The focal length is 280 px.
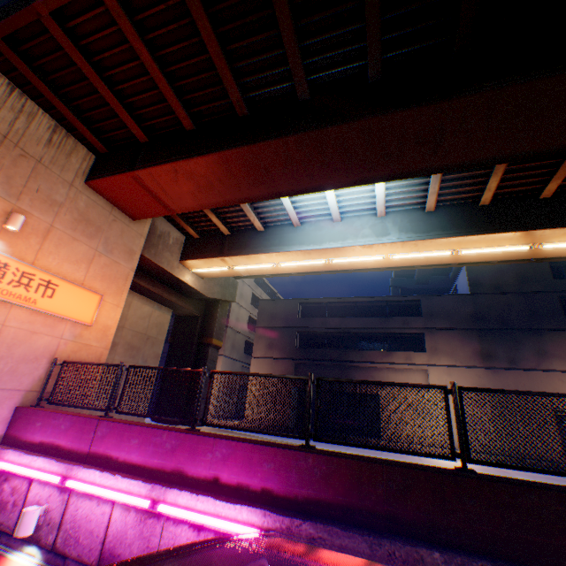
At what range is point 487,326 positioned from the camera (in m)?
22.6

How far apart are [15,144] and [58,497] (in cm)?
870

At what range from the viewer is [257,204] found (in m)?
11.8

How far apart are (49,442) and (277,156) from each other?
8.88m

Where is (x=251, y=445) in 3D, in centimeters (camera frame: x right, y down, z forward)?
(-57, 293, 511)

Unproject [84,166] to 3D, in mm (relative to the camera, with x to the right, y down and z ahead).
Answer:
(-6544, -3833, 9328)

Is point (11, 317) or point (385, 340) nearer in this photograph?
point (11, 317)

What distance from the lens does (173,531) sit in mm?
4906

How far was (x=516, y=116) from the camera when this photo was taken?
599 cm

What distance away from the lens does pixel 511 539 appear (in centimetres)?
364

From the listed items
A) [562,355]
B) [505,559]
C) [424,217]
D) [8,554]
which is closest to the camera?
[505,559]

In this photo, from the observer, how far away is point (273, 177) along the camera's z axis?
8.27 m

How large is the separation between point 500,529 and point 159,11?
36.5 ft

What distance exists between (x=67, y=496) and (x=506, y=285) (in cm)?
2910

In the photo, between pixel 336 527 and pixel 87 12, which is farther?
pixel 87 12

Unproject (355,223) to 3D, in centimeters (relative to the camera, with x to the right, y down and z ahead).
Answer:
(298, -247, 1171)

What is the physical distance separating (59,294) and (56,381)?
2548mm

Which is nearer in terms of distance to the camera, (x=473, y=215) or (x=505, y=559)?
(x=505, y=559)

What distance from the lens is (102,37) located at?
6863 mm

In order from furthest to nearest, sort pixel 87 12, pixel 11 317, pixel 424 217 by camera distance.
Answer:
pixel 424 217, pixel 11 317, pixel 87 12

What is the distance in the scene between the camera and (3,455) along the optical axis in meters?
6.58

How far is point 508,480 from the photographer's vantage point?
3902 millimetres

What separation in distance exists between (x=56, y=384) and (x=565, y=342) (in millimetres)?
29852
